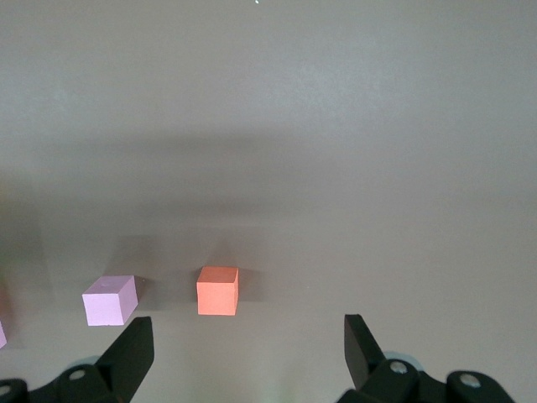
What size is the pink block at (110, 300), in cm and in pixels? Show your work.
Actual size ≈ 8.6 cm
Opposite edges: (84, 302), (137, 299)
Apparent size = √((137 − 84)² + (302 − 299)²) = 53 px
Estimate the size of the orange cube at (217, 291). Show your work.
Actual size ≈ 8.0 cm
Opposite edges: (217, 266), (217, 314)
Apparent size = 314 − 266 = 48 px
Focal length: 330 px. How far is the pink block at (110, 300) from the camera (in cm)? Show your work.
Depth = focal length × actual size / apparent size = 330 × 8.6 / 53 = 53.5 cm
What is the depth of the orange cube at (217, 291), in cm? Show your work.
Depth = focal length × actual size / apparent size = 330 × 8.0 / 48 = 55.0 cm
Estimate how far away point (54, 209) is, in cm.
55.2
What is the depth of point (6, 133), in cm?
51.7
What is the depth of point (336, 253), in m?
0.572
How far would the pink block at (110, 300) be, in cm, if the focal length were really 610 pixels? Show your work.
Depth = focal length × actual size / apparent size = 610 × 8.6 / 53 = 99.0 cm
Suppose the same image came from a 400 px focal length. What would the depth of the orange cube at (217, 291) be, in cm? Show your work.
Depth = focal length × actual size / apparent size = 400 × 8.0 / 48 = 66.7 cm
